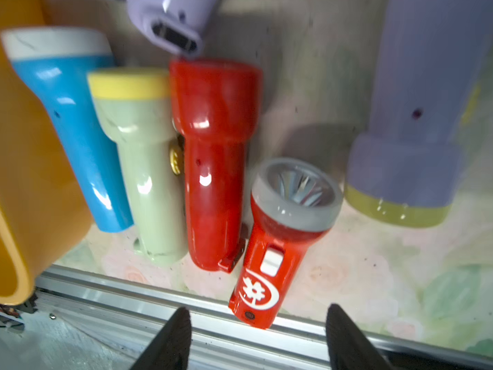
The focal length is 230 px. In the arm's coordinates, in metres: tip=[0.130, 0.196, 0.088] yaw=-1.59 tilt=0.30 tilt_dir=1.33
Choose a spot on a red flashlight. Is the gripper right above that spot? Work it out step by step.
Red flashlight: at (216, 88)
Where the gripper would land: (274, 250)
Offset right in the image: about -0.029 m
Offset up in the image: about 0.079 m
Image right, in the arm's axes = (cos(yaw), sin(yaw)) = (cos(-1.59), sin(-1.59)) = (-0.019, -1.000)
Image up, in the arm's axes = (-sin(yaw), cos(yaw)) = (1.000, -0.019)
Move = offset right * image right + offset up * image up = -0.029 * (-0.019, -1.000) + 0.079 * (1.000, -0.019) = (0.080, 0.027) m
New position = tip + move = (0.130, 0.196) + (0.080, 0.027) = (0.210, 0.223) m
Length of the move = sqrt(0.080^2 + 0.027^2) = 0.084 m
Lined up (within 0.02 m)? 0.084 >= 0.02, so no
